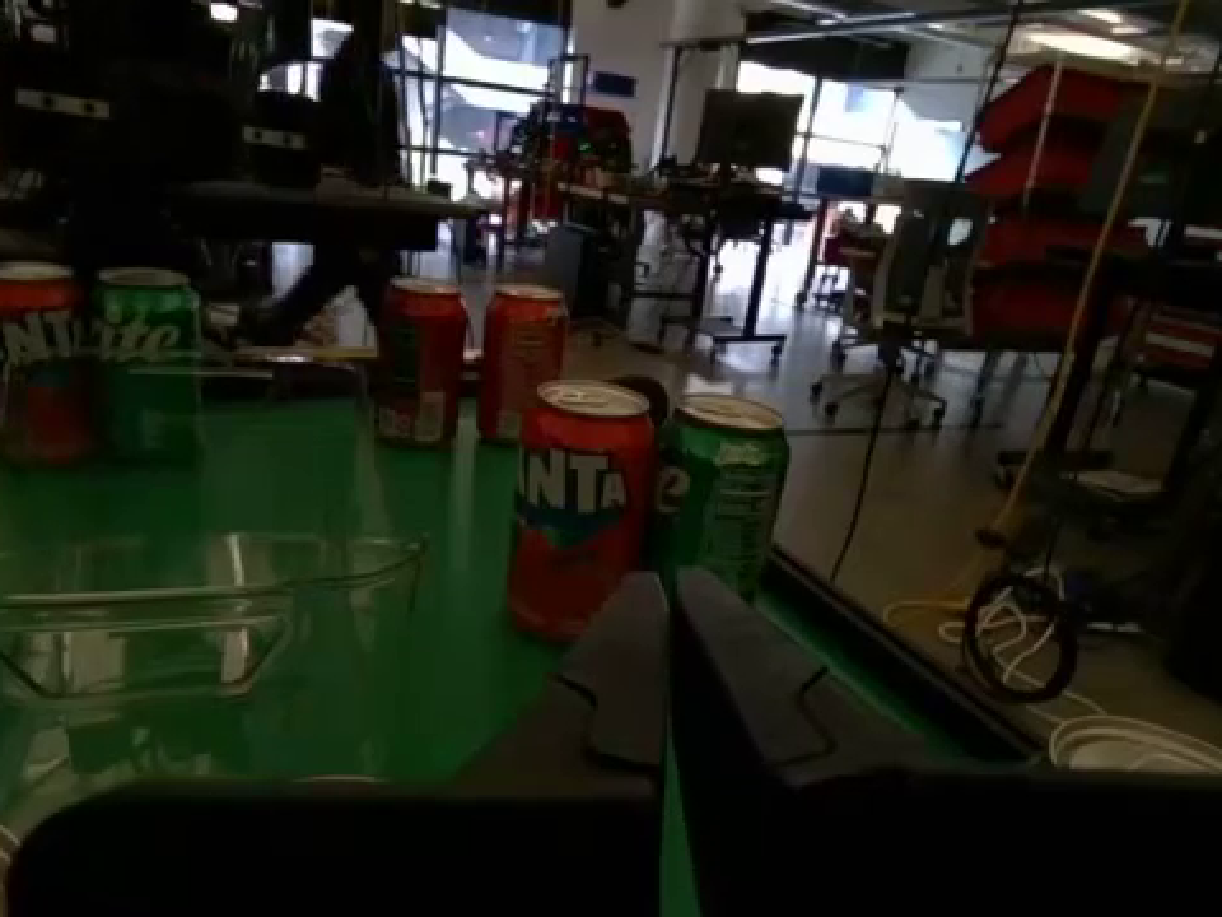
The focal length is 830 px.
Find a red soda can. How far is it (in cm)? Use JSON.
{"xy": [525, 322], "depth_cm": 63.7}
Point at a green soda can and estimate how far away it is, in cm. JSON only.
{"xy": [146, 332], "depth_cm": 51.4}
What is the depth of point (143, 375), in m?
0.520
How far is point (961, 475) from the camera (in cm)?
338.9
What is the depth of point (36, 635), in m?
0.230
